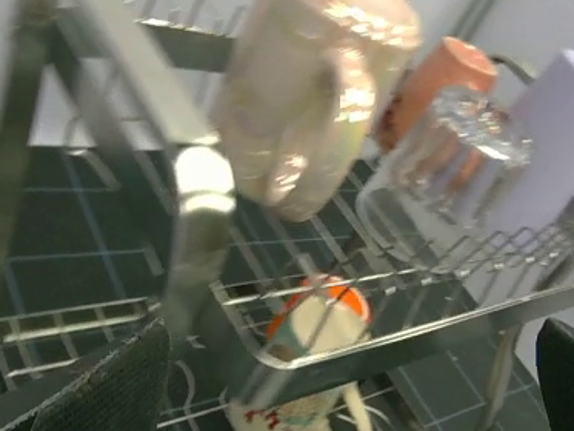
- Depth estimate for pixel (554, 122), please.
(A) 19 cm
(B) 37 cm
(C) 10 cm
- B
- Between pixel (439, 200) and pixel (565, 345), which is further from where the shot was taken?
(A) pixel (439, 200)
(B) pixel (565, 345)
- A
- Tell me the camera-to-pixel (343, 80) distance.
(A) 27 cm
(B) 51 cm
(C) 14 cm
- A
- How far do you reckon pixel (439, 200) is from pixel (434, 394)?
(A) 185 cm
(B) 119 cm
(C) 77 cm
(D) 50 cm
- D
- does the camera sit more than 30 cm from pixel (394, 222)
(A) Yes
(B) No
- A
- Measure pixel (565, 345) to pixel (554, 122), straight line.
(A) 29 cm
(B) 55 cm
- A
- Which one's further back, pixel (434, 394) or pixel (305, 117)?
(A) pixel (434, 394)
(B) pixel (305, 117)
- A
